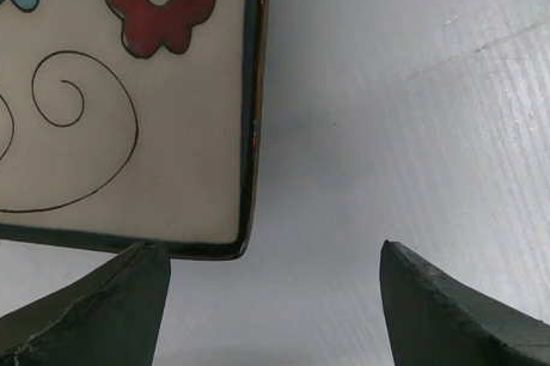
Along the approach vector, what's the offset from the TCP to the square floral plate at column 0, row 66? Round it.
3in.
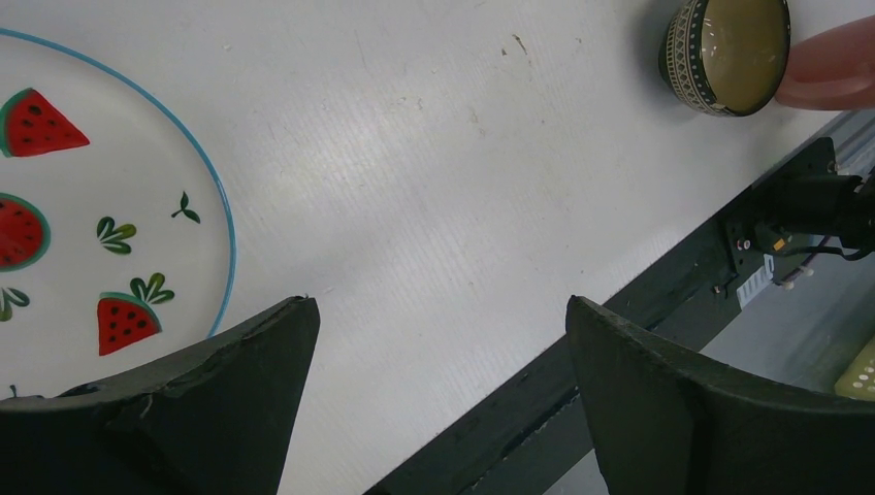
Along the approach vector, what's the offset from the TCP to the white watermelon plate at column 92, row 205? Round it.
3in.
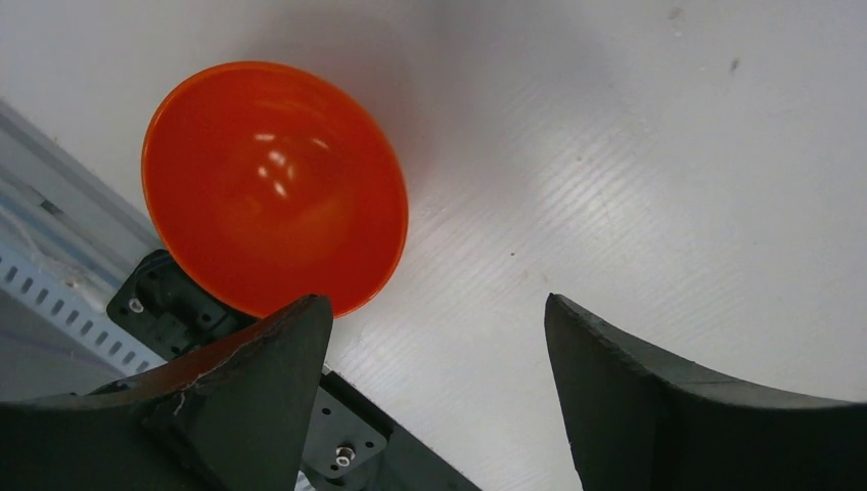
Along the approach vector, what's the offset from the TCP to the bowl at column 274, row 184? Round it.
3in.
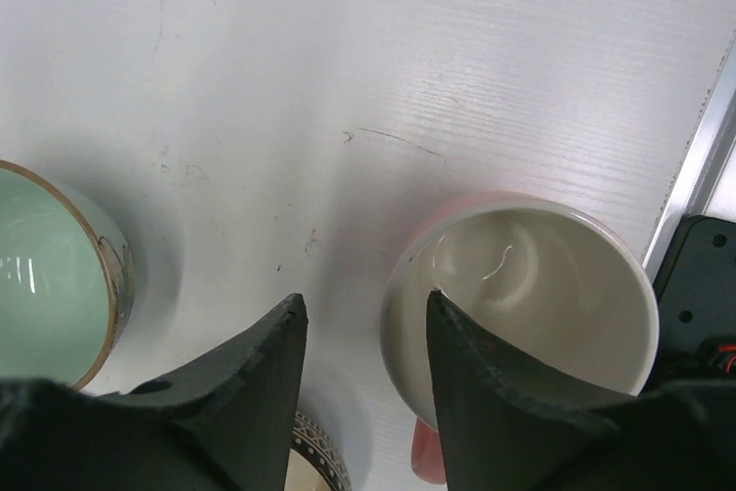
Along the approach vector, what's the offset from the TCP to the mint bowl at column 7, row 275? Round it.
2in.
